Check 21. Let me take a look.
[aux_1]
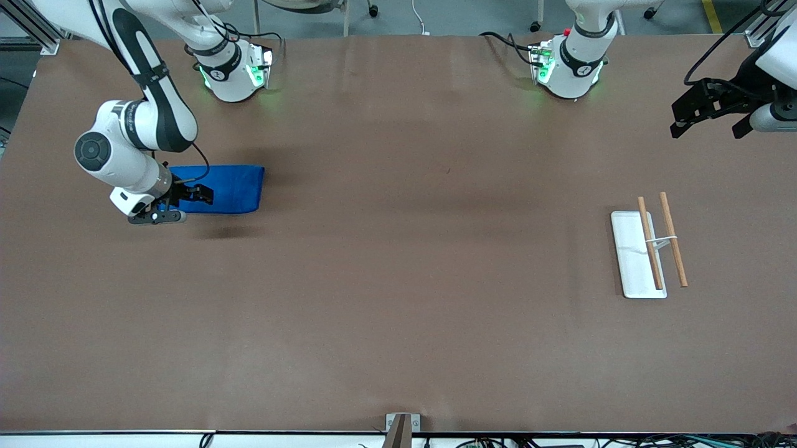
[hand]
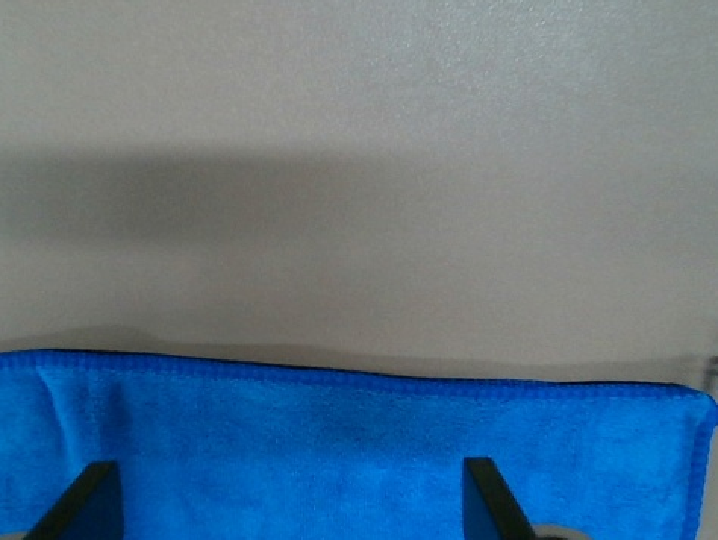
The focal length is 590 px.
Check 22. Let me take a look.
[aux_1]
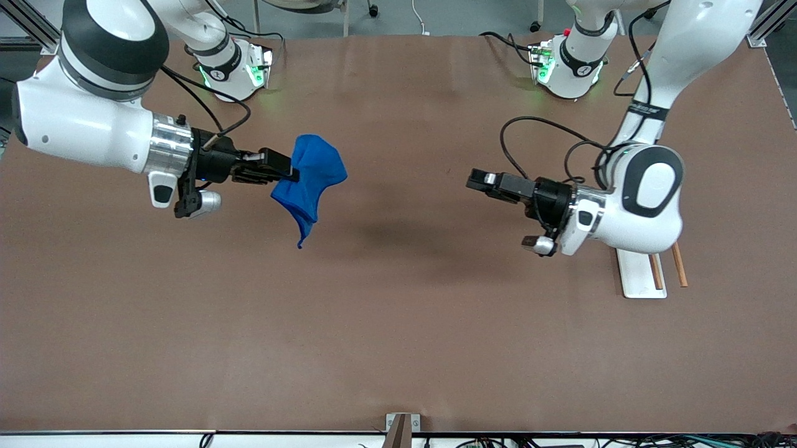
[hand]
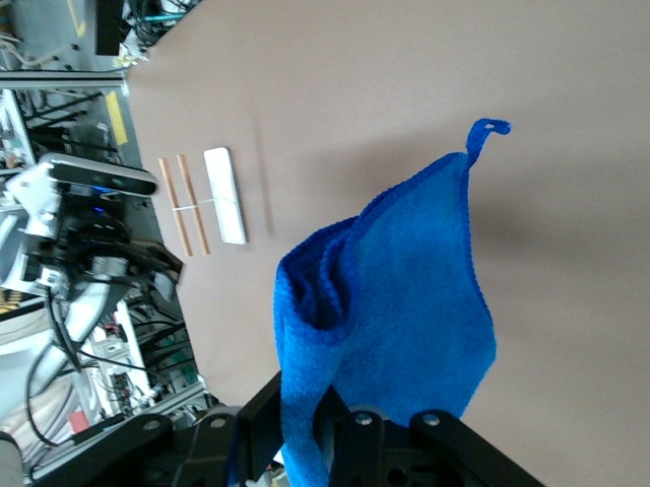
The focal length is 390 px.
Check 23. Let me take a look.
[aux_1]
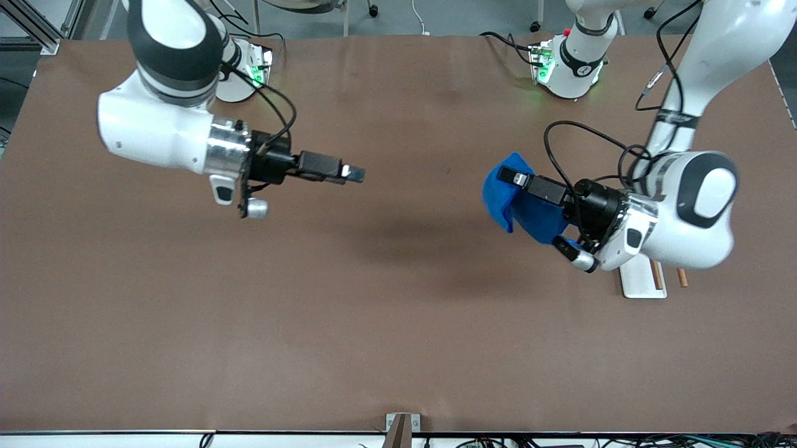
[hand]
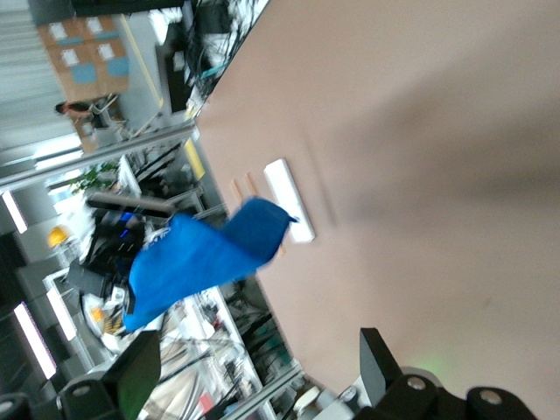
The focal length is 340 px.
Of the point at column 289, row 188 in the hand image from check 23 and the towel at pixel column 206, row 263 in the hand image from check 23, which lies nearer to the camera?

That would be the towel at pixel column 206, row 263 in the hand image from check 23.

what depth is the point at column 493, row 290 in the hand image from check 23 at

Roughly 55.0 cm.

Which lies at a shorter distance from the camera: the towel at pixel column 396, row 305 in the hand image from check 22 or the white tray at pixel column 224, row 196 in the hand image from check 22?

The nearer one is the towel.

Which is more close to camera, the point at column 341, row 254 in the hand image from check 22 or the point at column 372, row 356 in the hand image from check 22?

I'd say the point at column 341, row 254 in the hand image from check 22.

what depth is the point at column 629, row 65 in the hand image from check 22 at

Approximately 37.3 cm.

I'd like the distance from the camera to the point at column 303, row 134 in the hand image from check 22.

74.1 cm.

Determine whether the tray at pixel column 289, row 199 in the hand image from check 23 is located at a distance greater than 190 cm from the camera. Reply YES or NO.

NO

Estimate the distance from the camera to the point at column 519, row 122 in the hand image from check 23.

It's about 42.5 cm away.

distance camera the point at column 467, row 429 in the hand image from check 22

Somewhere near 10.0 cm.

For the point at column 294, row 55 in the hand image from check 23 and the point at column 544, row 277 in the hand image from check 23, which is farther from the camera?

The farther one is the point at column 294, row 55 in the hand image from check 23.

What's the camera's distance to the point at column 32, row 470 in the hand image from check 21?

Maybe 22.6 cm.

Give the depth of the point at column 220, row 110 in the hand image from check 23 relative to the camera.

Its depth is about 117.9 cm.

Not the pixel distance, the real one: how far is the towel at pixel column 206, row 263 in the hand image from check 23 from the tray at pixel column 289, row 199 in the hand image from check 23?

roughly 61.1 cm

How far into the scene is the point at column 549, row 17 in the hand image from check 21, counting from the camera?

Looks like 18.6 cm.

